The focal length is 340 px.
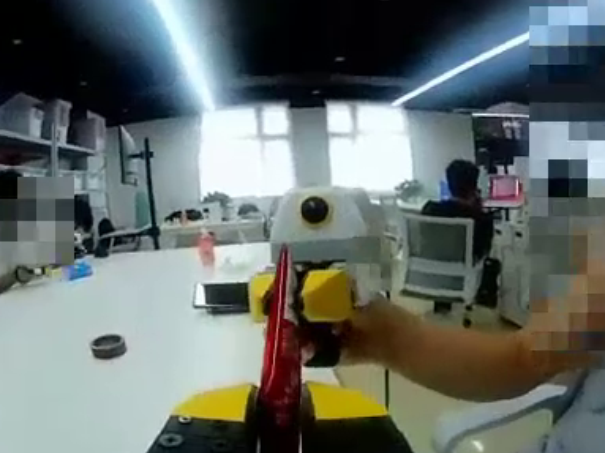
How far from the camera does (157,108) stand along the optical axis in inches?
185.33

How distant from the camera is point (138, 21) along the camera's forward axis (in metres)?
2.31

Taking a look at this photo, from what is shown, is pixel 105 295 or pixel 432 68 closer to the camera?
pixel 105 295

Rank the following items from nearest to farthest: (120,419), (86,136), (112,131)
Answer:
(120,419)
(86,136)
(112,131)

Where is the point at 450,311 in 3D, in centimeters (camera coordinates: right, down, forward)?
(124.8, 70.9, 253.6)

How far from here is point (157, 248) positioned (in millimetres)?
2145

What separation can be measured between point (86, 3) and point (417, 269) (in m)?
3.27

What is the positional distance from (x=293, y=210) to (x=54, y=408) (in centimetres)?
49.5

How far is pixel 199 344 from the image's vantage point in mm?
635

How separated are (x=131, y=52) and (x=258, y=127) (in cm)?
262.0

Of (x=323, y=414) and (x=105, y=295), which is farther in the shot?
(x=105, y=295)

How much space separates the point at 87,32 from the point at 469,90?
17.544 ft

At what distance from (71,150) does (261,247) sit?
3068 mm

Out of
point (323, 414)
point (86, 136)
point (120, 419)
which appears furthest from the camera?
point (86, 136)

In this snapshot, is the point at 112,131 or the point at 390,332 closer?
the point at 390,332

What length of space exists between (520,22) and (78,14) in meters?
4.11

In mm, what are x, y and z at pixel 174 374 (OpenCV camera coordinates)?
(-222, 260, 512)

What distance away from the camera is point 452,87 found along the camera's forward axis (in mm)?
4629

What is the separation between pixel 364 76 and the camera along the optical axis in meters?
4.35

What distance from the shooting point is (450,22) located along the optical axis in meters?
2.65

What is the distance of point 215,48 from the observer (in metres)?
3.14

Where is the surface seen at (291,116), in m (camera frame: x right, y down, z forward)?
(-0.176, -1.821, 5.292)

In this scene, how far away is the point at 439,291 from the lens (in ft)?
6.96
